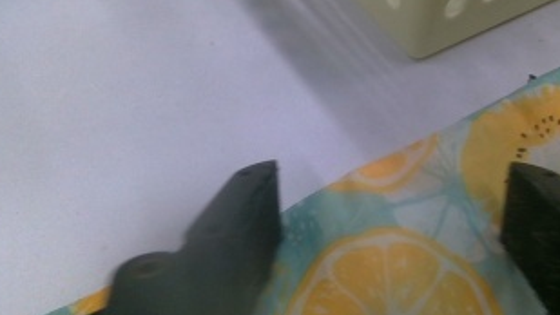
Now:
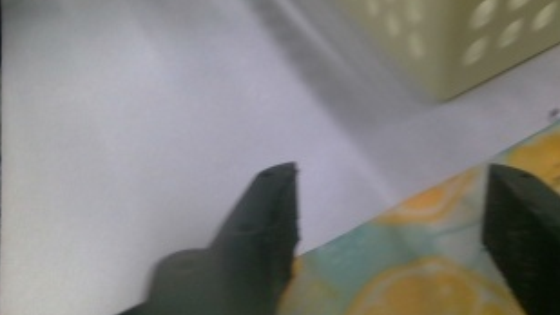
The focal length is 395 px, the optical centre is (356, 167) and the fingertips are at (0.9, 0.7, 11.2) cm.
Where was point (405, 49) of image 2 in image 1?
[379, 1]
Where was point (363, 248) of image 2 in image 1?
[316, 219]
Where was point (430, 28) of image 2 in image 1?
out of view
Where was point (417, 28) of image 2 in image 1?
out of view
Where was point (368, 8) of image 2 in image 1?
out of view
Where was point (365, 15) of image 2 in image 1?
out of view
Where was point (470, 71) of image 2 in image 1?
[450, 26]
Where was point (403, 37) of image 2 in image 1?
out of view
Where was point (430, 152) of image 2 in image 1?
[397, 114]
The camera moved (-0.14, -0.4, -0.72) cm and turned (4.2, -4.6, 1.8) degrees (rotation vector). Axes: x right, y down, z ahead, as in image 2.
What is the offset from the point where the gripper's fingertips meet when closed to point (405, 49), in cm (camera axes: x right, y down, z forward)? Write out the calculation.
Match in image 1: (379, 1)
Lens distortion: small
Corrected for the turn = (379, 1) rotated by (-4.2, 4.6, -1.8) degrees = (405, 32)
Disparity in y = 32 - 49 = -17 px
Pixels from centre = 32 - 167 = -135 px
Depth = (focal length · move down - pixels from centre · move ahead) / disparity = (395 · (-0.4) - (-135) · (-0.72)) / (-17) = (-158 - 97.2) / (-17) = -255.2 / (-17) = 15.0 cm
Right of the camera = (x - centre x) · depth / focal length = (405 - 356) · 15.0 / 395 = 1.9 cm
Down from the camera = (y - centre y) · depth / focal length = (49 - 167) · 15.0 / 395 = -4.5 cm
From the fingertips = (right, down, depth) - fingertips = (1.9, -4.5, 15.0) - (0.9, 0.7, 11.2) = (1.0, -5.2, 3.8) cm
Between the fingers? no
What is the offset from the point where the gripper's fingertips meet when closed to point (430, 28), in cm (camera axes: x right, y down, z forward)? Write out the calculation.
Match in image 1: out of view, so can't triangulate
Depth by eye ≈ 12.3 cm
Right of the camera = (x - centre x) · depth / focal length = (430 - 356) · 12.3 / 395 = 2.3 cm
Down from the camera = (y - centre y) · depth / focal length = (28 - 167) · 12.3 / 395 = -4.3 cm
From the fingertips = (right, down, depth) - fingertips = (2.3, -4.3, 12.3) - (0.9, 0.7, 11.2) = (1.4, -5.0, 1.1) cm
Between the fingers? no
